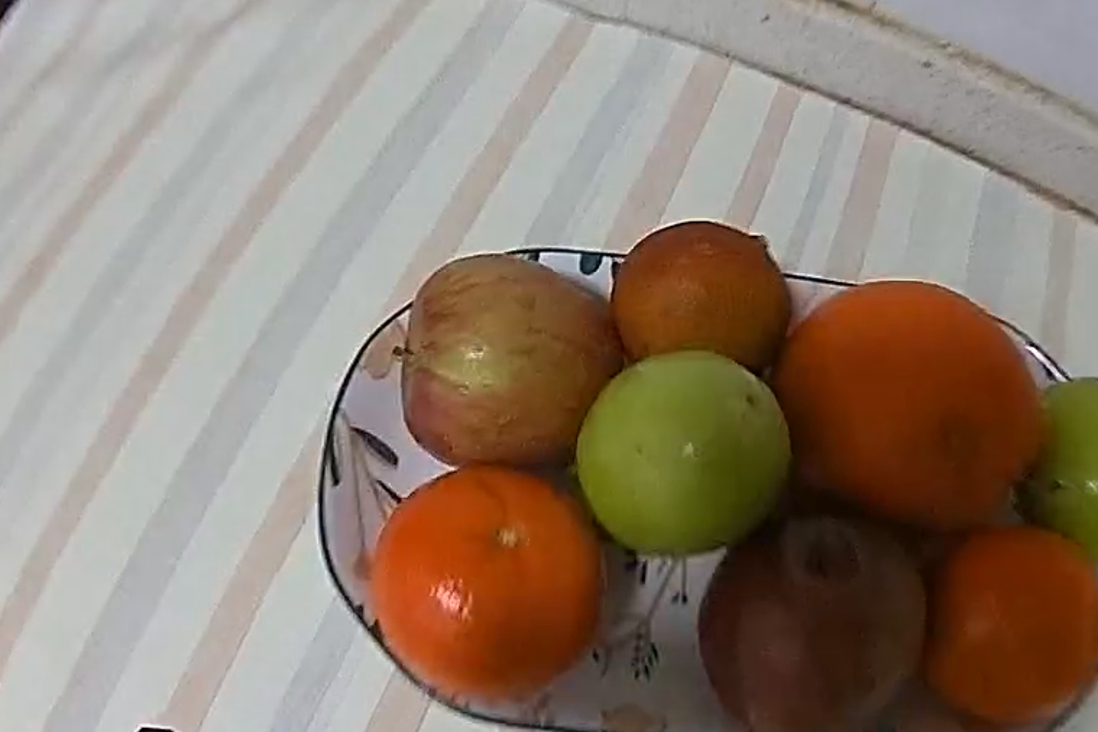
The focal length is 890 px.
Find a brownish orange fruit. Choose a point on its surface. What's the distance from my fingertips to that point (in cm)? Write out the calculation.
Where the fingertips would meet: pixel (510, 721), depth ≈ 13.1 cm
Brownish orange fruit: pixel (703, 298), depth ≈ 24.6 cm
Ahead = object depth - fingertip depth = 24.6 - 13.1 = 11.5 cm
Right of the fingertips ≈ 5.5 cm
Down from the fingertips ≈ -9.0 cm
Distance = √(ahead² + right² + down²) = √(11.5² + 5.5² + (-9.0)²) = 15.6 cm
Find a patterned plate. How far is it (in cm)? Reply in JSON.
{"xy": [349, 436], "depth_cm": 27.8}
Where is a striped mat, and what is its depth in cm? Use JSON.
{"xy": [74, 320], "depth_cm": 32.6}
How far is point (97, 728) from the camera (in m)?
0.274
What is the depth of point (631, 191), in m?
0.339
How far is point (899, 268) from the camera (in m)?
0.327
